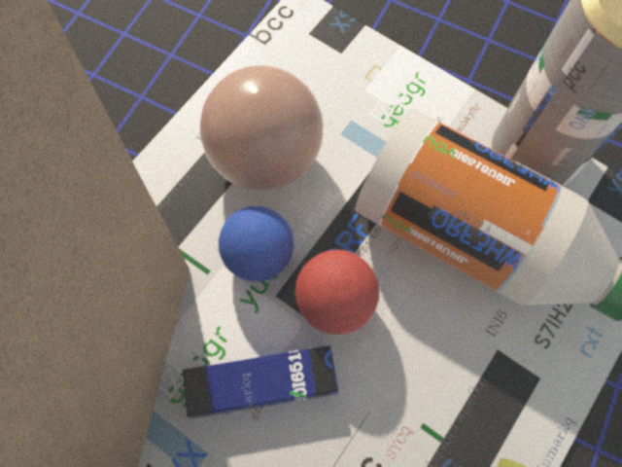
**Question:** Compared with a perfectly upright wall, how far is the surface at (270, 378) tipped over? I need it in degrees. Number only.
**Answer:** 90

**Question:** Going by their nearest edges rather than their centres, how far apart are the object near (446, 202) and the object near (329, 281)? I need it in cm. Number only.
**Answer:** 2.1

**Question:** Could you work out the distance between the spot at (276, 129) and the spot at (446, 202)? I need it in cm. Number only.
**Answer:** 9.0

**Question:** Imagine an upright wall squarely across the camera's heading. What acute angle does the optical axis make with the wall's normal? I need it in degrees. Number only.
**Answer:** 69

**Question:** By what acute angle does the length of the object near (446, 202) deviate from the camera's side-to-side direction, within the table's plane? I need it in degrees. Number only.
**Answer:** 32

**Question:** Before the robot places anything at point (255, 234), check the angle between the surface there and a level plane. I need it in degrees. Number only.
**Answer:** 7

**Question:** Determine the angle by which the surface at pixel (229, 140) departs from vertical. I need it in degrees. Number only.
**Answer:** 41

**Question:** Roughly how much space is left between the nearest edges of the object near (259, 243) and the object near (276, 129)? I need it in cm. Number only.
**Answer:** 1.0

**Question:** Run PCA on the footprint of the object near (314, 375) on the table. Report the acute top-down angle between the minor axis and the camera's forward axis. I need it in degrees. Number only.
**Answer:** 9

